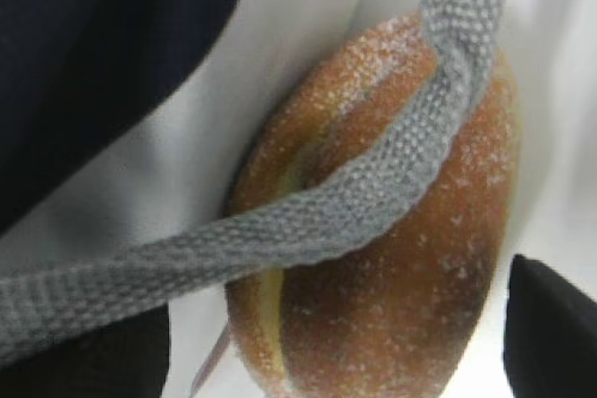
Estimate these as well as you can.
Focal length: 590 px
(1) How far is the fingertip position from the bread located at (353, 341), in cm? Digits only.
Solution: 0.9
